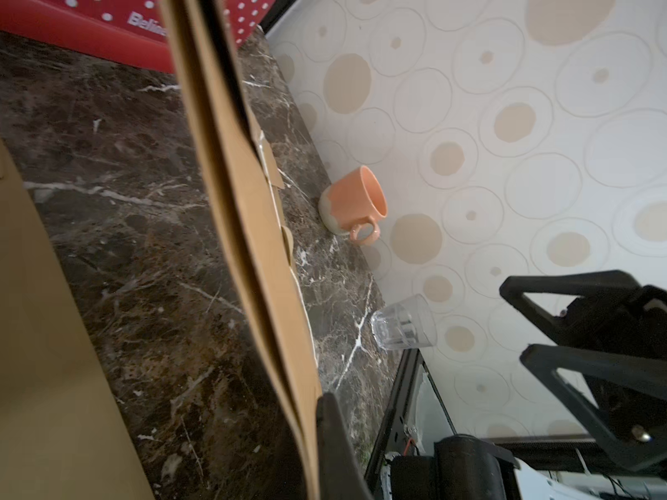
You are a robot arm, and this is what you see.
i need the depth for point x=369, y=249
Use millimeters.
About 656 millimeters.

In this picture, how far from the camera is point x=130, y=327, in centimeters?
About 19.0 centimeters.

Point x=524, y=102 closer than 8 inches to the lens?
No.

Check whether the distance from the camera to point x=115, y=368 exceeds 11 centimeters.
Yes.

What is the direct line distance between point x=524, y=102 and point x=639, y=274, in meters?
About 0.319 meters.

